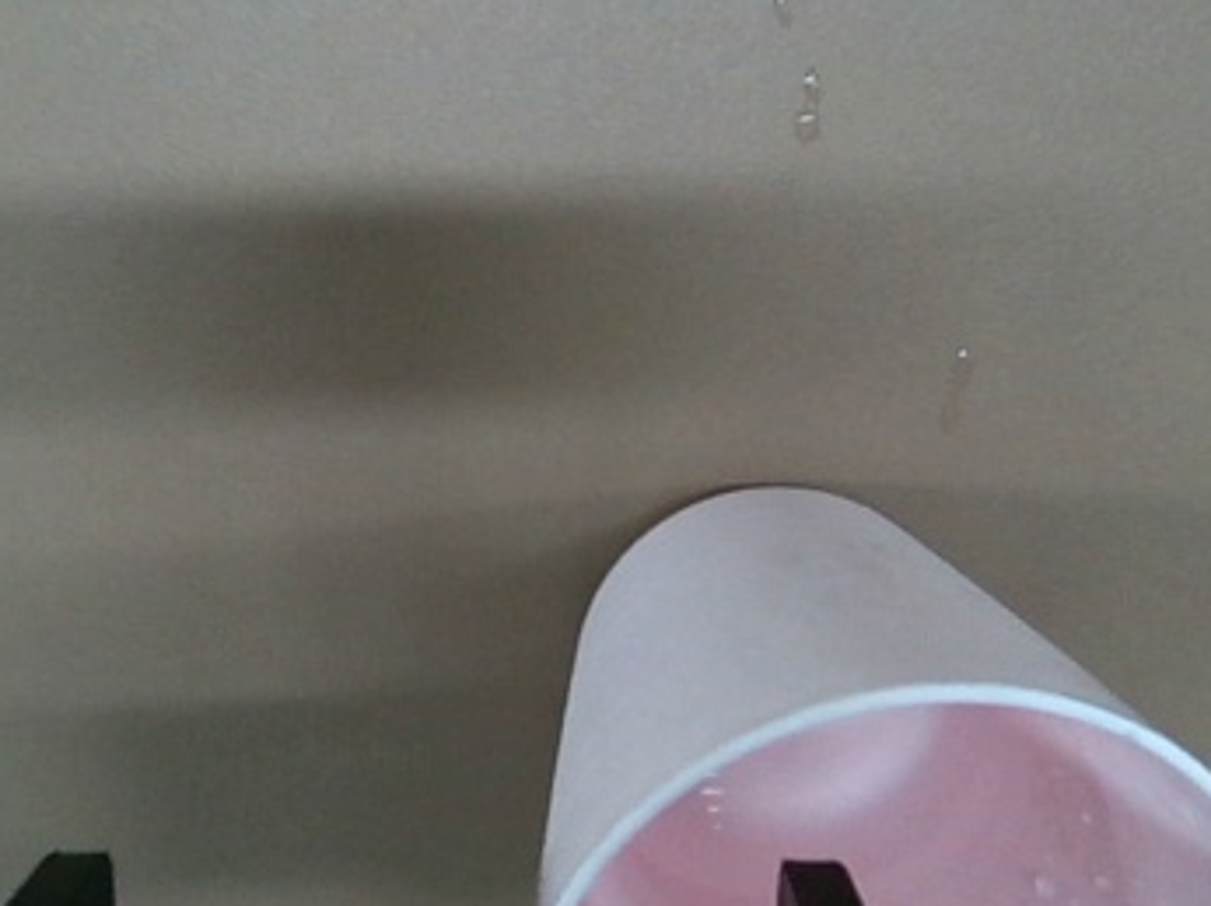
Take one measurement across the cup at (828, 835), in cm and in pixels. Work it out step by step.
Actual size: about 6.1 cm
Opposite edges: (541, 897), (1191, 758)
Size in pixels = sqrt((1191 - 541)^2 + (897 - 758)^2) = 665 px
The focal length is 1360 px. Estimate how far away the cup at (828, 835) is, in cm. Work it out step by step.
Depth = focal length * actual size / size in pixels = 1360 * 6.1 / 665 = 12.5 cm
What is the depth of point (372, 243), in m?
0.188
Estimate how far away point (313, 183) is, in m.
0.185
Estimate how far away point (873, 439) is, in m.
0.199
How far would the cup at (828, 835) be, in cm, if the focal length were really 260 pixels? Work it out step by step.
Depth = focal length * actual size / size in pixels = 260 * 6.1 / 665 = 2.4 cm
